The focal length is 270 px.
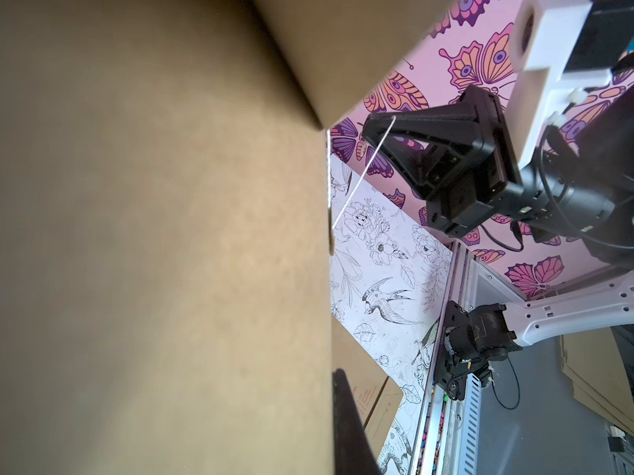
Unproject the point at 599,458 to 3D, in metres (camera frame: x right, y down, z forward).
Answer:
(0.654, 0.478, 0.593)

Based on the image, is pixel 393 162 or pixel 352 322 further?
pixel 352 322

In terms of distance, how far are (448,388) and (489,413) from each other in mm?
118

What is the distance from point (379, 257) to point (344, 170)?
0.842ft

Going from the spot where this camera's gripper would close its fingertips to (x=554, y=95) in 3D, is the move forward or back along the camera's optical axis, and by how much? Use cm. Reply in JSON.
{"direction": "forward", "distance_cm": 5.2}

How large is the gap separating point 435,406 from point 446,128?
0.509 m

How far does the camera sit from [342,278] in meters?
0.567

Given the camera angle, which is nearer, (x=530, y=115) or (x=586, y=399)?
(x=530, y=115)

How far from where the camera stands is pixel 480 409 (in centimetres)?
53.7

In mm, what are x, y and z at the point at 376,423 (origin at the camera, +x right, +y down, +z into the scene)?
(100, 293, 449)

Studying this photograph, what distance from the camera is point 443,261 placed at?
0.719 meters

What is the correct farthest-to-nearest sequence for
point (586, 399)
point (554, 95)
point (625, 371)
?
point (625, 371) → point (586, 399) → point (554, 95)

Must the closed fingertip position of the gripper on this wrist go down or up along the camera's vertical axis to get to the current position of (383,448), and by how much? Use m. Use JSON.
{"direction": "down", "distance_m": 0.275}

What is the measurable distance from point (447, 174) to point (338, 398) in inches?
7.19

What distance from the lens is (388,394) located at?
1.572ft

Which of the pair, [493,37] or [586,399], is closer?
[493,37]

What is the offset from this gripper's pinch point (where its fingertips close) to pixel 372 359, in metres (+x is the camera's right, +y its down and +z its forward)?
(0.101, 0.166, 0.406)

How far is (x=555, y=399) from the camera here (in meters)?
0.627

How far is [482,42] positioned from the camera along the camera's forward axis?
0.501 meters

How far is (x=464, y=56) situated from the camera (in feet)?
1.724

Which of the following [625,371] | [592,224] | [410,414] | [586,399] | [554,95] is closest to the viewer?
[554,95]

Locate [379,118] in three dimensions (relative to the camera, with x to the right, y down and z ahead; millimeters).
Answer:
(48, -86, 202)

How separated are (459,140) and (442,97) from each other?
1.630ft

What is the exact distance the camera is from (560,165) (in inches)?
7.96

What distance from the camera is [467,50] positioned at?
1.698 ft

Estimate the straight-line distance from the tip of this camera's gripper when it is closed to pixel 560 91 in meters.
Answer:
0.191

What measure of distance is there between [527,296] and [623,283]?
448 mm
